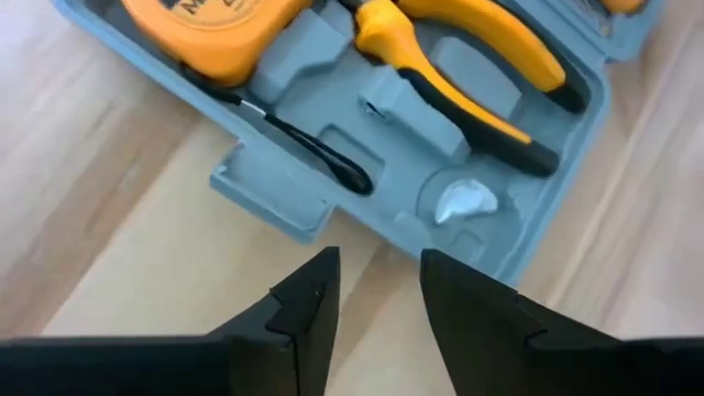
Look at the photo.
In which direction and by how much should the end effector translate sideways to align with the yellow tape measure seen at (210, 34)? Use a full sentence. The left/right displacement of the yellow tape measure seen at (210, 34) relative to the tool tip is 5.9 cm to the left.
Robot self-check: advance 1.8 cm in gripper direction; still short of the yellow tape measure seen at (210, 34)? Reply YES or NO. YES
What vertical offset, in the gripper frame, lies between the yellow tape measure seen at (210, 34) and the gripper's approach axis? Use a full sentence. To bring the jaws onto the yellow tape measure seen at (210, 34) vertically in the wrist view, the gripper should travel 6.7 cm up.
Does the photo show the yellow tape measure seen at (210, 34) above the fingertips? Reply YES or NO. YES.
